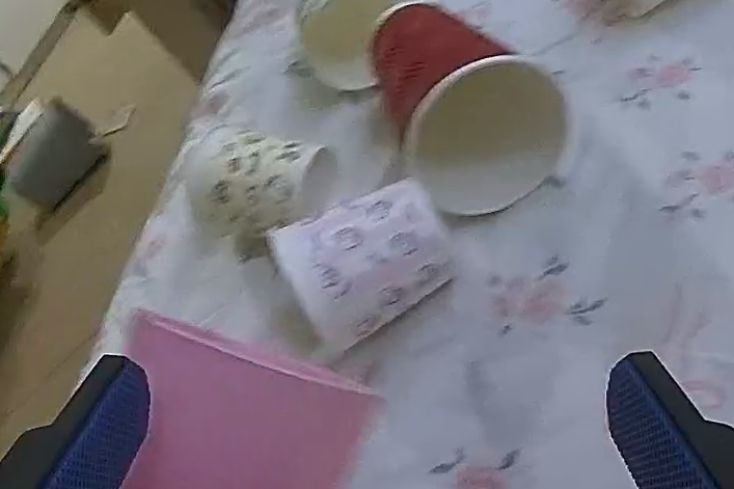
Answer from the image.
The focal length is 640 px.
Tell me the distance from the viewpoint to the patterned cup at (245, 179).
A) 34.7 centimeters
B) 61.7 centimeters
A) 34.7 centimeters
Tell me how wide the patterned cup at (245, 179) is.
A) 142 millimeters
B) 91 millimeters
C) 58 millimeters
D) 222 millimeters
C) 58 millimeters
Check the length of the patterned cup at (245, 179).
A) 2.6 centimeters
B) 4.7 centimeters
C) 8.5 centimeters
C) 8.5 centimeters
